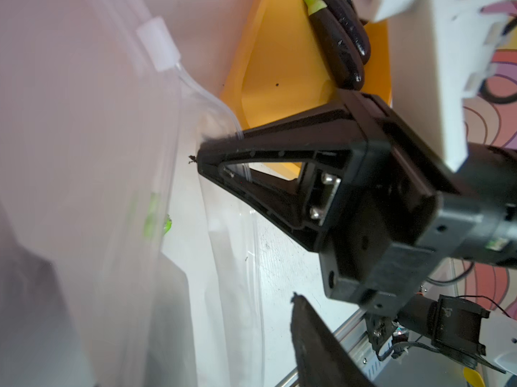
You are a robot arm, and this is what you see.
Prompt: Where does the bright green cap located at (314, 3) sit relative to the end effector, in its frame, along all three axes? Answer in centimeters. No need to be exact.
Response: It needs 12 centimeters right, 14 centimeters up and 36 centimeters forward.

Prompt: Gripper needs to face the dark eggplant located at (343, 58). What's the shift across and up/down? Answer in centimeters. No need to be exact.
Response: Shift 17 centimeters right and 7 centimeters up.

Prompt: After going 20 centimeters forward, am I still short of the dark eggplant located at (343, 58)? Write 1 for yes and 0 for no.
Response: 1

